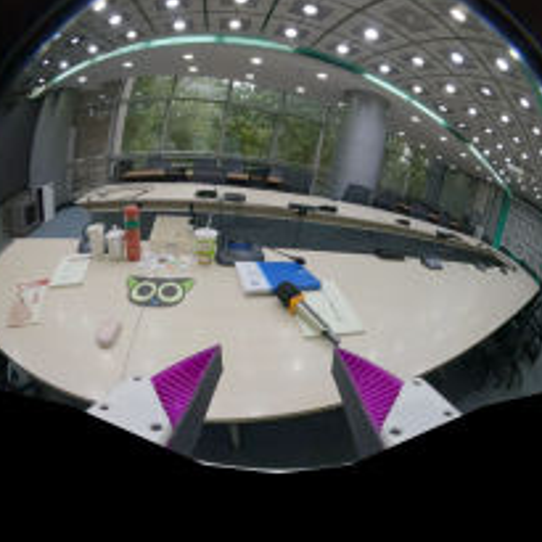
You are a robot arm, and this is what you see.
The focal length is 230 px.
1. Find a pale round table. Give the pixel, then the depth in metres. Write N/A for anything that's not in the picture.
(247, 339), 0.59 meters
